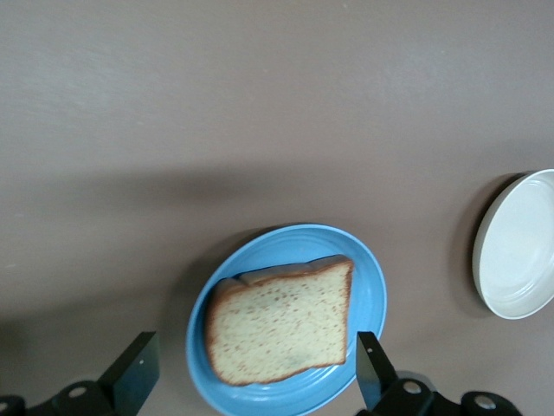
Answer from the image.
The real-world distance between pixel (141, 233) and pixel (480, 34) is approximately 39.1 centimetres.
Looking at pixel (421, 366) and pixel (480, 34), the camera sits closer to pixel (480, 34).
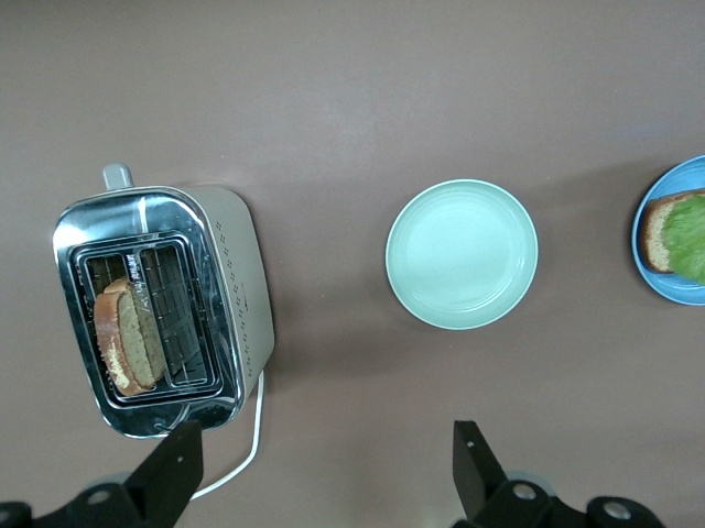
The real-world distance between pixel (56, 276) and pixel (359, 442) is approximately 48.9 centimetres.
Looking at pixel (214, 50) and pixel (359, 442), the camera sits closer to pixel (214, 50).
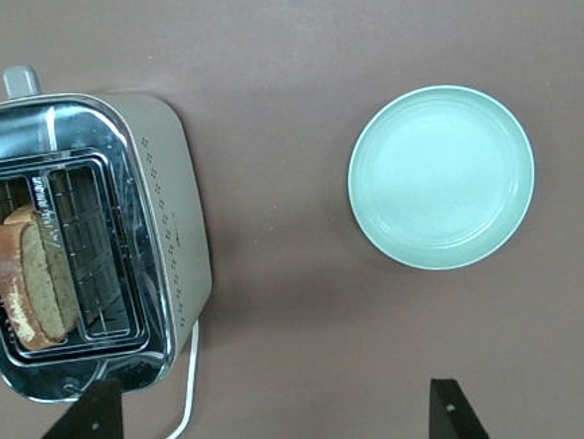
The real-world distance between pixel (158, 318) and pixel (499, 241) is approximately 36.7 centimetres.
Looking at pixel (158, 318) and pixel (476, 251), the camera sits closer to pixel (158, 318).
